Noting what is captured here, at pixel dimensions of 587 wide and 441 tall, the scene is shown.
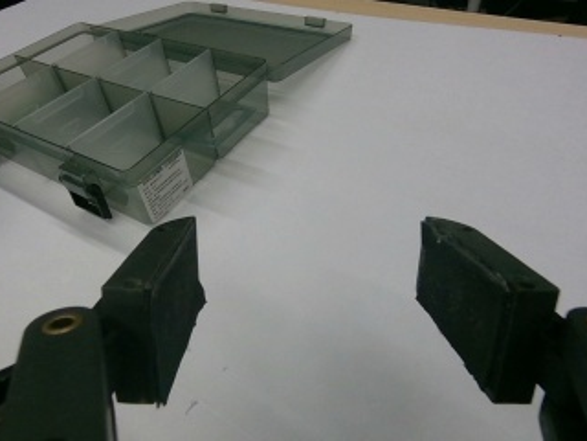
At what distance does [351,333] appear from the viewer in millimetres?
175

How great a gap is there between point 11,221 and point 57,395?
229mm

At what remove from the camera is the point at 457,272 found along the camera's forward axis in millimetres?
84

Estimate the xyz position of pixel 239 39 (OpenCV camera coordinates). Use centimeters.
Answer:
(-5.2, -17.3, 37.9)

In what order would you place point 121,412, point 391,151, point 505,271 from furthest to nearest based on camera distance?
point 391,151 → point 121,412 → point 505,271

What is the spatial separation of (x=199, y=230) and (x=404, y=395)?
0.129m

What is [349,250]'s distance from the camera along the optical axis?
0.205 m

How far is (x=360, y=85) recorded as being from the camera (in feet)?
1.023

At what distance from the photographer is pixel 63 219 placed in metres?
0.231

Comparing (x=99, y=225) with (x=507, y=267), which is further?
(x=99, y=225)

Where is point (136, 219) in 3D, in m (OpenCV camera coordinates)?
(-0.090, -0.001, 0.224)

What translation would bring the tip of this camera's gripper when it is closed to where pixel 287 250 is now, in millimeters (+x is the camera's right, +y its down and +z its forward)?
(-7, 9, 94)

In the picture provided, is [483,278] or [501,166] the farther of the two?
[501,166]

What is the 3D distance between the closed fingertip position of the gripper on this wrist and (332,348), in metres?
0.076

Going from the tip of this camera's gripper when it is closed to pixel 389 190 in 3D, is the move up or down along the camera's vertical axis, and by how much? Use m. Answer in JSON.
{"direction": "up", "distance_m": 0.024}

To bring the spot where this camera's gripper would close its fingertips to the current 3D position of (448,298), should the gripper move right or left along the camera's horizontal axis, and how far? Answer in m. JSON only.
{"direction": "right", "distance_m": 0.030}

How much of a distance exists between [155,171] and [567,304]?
0.204 metres

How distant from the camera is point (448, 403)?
154 mm

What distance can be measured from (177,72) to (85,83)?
0.200 feet

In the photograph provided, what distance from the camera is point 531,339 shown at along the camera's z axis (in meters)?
0.071

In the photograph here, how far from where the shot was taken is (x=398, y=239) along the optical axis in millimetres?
208

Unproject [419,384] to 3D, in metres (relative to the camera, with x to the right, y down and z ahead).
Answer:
(0.050, 0.065, 0.160)

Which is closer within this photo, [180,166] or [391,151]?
[180,166]

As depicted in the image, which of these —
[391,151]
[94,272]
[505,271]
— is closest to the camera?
[505,271]

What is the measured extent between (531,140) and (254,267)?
0.192 metres

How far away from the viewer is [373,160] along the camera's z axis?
9.90 inches

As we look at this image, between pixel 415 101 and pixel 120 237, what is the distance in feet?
0.724
